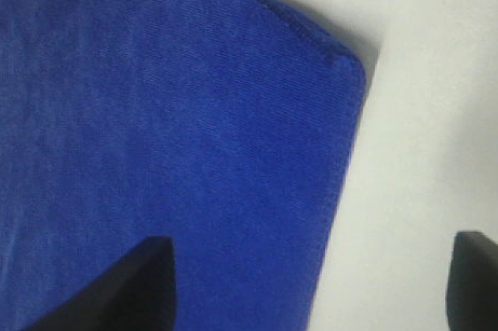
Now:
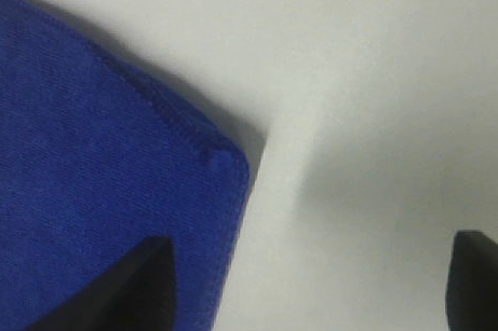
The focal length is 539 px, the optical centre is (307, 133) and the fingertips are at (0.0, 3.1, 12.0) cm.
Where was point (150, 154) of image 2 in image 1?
[286, 70]
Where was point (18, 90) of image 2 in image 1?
[186, 27]
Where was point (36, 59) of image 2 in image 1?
[199, 2]
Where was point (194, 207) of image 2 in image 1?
[321, 111]
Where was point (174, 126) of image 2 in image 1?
[305, 39]
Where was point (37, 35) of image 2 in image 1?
out of view
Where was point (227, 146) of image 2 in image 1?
[347, 53]
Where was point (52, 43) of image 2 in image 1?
out of view
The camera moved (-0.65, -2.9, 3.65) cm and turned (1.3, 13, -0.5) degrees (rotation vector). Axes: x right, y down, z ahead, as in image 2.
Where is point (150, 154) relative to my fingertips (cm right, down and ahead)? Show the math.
Same point in image 1: (286, 70)
Lens distortion: small
Corrected for the turn = (286, 70) rotated by (-1.3, -13, 0.5) degrees = (161, 80)
Disparity in y = 80 − 154 = -74 px
Pixels from centre = 80 − 133 = -53 px
Depth = (focal length × move down − pixels from centre × move ahead) ÷ disparity = (539 × (-2.9) − (-53) × 3.65) ÷ (-74) = (-1563.1 − (-193.45)) ÷ (-74) = -1369.65 ÷ (-74) = 18.5 cm
Right of the camera = (x − centre x) × depth ÷ focal length = (150 − 307) × 18.5 ÷ 539 = -5.4 cm
Down from the camera = (y − centre y) × depth ÷ focal length = (154 − 133) × 18.5 ÷ 539 = 0.7 cm
Offset = (right, down, depth) − fingertips = (-5.4, 0.7, 18.5) − (0.0, 3.1, 12.0) = (-5.4, -2.4, 6.5) cm
If I closed now, would that point be between the fingertips? no
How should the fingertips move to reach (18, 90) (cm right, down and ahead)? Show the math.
Same point in image 1: (186, 27)
Lens distortion: small
Corrected for the turn = (186, 27) rotated by (-1.3, -13, 0.5) degrees = (50, 30)
Disparity in y = 30 − 90 = -60 px
Pixels from centre = 30 − 133 = -103 px
Depth = (focal length × move down − pixels from centre × move ahead) ÷ disparity = (539 × (-2.9) − (-103) × 3.65) ÷ (-60) = (-1563.1 − (-375.95)) ÷ (-60) = -1187.15 ÷ (-60) = 19.8 cm
Right of the camera ≈ -10.5 cm
Down from the camera ≈ -1.6 cm
Offset = (right, down, depth) − fingertips = (-10.5, -1.6, 19.8) − (0.0, 3.1, 12.0) = (-10.5, -4.7, 7.8) cm
If I closed now, would that point be between the fingertips? no
